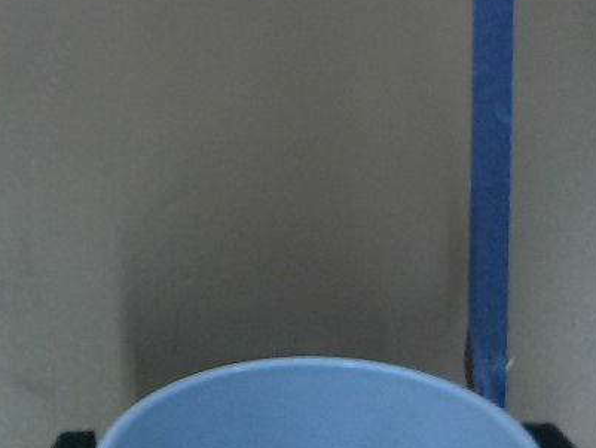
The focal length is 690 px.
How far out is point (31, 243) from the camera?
151 mm

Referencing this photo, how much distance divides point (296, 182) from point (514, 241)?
55mm

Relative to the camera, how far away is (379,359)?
167 millimetres

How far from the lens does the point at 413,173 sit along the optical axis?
0.16 meters

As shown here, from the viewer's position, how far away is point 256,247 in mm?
159

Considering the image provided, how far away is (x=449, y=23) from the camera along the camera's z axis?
160 mm

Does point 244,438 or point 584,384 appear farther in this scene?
point 584,384

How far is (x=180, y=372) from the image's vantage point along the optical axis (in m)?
0.16

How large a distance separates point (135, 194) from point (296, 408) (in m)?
0.06

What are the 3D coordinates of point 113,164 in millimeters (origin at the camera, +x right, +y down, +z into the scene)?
(-41, -13, 152)

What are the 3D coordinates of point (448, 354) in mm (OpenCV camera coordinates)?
(36, 31, 169)

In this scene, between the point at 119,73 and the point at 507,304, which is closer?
the point at 119,73

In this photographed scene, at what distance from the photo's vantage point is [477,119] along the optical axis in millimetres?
164

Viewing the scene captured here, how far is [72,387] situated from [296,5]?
0.10 metres

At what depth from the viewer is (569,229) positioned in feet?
0.56

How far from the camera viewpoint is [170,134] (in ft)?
0.50

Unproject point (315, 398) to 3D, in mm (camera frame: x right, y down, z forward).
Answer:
(4, 38, 153)

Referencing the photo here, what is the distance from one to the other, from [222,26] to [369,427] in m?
0.09

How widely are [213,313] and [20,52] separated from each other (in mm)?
72

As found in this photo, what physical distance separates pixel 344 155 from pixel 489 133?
1.38 inches
